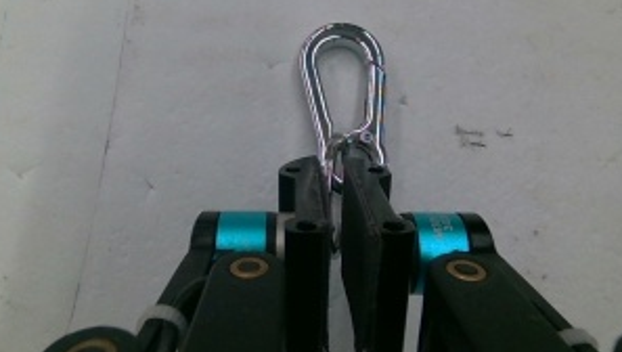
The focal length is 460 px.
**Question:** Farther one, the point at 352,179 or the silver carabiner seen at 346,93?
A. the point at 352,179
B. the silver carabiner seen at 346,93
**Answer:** B.

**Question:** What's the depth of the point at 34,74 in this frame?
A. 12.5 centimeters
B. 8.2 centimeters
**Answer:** A.

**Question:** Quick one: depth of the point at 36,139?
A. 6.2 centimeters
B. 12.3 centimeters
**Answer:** B.

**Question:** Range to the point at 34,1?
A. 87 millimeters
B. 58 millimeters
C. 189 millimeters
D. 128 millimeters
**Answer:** D.

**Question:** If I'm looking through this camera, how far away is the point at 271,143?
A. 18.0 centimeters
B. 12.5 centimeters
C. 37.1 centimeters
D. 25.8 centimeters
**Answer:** B.

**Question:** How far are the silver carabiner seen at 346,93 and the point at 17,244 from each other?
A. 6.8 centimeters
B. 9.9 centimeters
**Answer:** B.

